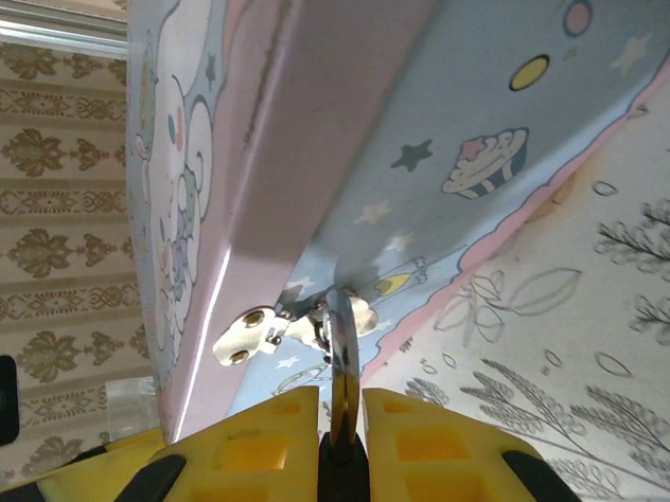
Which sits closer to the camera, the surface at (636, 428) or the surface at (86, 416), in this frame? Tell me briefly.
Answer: It looks like the surface at (636, 428) is nearer.
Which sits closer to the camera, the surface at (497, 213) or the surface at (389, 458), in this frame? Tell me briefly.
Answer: It looks like the surface at (389, 458) is nearer.
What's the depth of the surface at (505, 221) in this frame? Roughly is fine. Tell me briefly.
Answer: Close to 0.10m.
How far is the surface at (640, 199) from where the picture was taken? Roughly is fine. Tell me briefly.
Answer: Roughly 0.08m.
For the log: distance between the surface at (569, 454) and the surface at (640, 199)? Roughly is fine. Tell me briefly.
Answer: My estimate is 0.06m.
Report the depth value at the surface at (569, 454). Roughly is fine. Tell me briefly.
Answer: Roughly 0.09m from the viewpoint.
